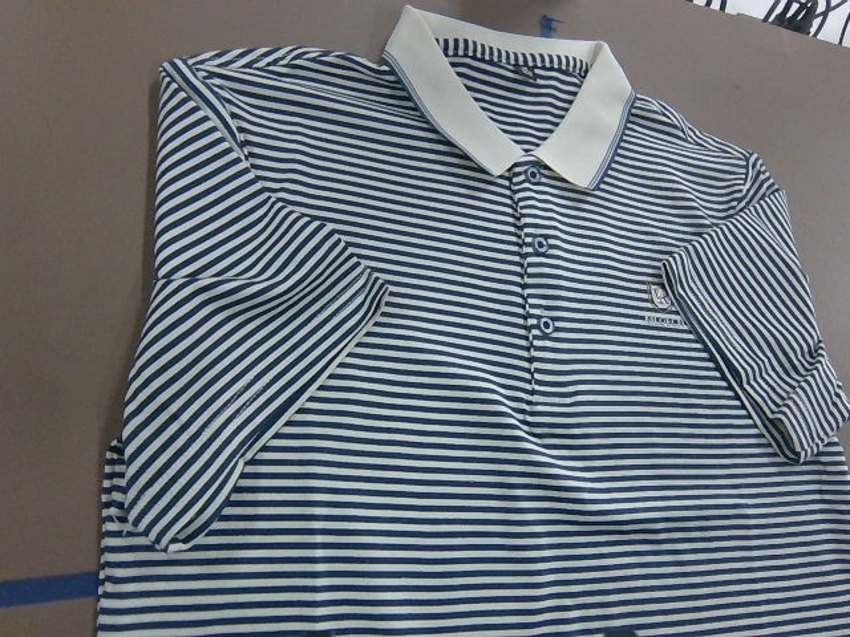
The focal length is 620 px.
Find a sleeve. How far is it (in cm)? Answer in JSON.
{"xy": [263, 299], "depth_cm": 30.6}
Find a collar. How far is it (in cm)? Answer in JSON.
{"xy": [579, 149], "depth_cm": 41.1}
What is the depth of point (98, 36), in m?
0.32
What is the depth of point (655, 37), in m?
0.49
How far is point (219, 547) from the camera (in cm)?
27.1
